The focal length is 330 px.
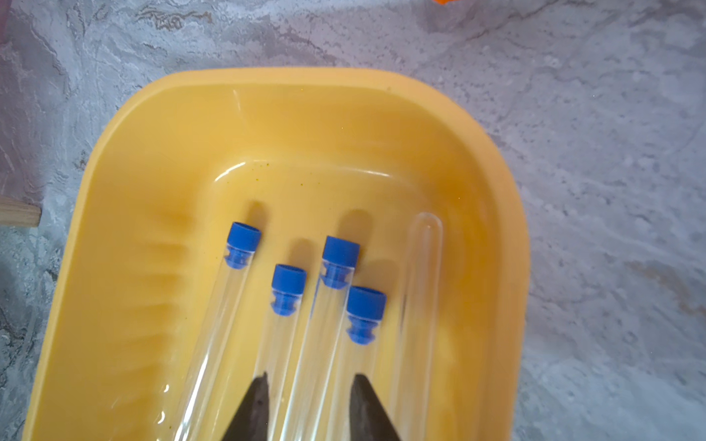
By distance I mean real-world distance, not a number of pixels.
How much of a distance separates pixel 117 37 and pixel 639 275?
0.329 metres

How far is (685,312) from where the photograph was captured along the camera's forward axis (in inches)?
5.19

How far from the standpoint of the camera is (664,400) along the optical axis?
131 millimetres

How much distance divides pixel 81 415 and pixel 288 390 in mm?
92

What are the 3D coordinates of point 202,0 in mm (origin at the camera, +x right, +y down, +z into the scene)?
(-101, -137, 206)

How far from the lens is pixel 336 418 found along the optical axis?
152mm

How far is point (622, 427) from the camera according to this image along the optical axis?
0.133 meters

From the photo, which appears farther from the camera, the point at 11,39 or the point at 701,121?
the point at 11,39

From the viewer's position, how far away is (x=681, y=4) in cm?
14.1

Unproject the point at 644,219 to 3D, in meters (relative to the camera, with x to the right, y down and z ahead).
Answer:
(0.102, -0.001, 0.137)

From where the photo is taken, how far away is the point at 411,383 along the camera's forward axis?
0.474 feet

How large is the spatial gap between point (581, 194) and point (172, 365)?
208mm

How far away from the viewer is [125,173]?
13.8 centimetres

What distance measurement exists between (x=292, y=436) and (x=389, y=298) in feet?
0.250

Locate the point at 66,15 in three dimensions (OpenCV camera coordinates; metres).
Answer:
(-0.248, -0.166, 0.249)

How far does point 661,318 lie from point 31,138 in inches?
15.92

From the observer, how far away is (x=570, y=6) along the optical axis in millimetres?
150

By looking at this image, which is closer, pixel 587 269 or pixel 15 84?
pixel 587 269

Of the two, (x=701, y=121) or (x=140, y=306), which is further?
(x=140, y=306)

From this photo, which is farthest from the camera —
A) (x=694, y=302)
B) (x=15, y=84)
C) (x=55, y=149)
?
(x=15, y=84)

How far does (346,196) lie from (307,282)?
4.3 cm

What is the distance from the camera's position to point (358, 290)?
146mm

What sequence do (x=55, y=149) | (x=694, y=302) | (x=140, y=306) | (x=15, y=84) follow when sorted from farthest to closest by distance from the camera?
(x=15, y=84) > (x=55, y=149) > (x=140, y=306) > (x=694, y=302)
